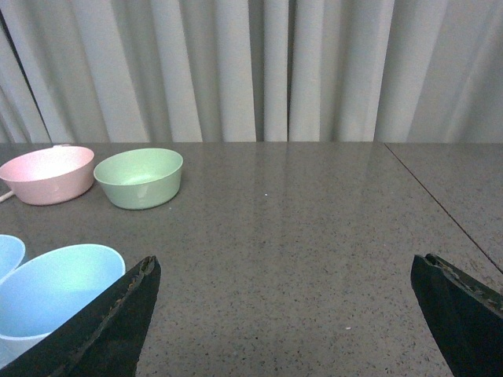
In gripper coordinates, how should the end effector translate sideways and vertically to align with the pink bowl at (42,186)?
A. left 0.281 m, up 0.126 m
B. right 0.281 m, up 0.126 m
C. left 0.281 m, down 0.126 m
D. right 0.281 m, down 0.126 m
C
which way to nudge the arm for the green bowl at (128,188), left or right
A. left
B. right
A
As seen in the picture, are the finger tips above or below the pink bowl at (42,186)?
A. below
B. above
A
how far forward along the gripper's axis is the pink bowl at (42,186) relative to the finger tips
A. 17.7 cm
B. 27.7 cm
B
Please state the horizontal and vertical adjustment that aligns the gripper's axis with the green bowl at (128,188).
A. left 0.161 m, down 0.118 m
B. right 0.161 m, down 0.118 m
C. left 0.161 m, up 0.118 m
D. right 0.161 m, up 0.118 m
A
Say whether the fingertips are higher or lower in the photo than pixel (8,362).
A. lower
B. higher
B
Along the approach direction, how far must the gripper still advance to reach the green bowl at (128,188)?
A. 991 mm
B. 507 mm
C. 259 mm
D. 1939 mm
C
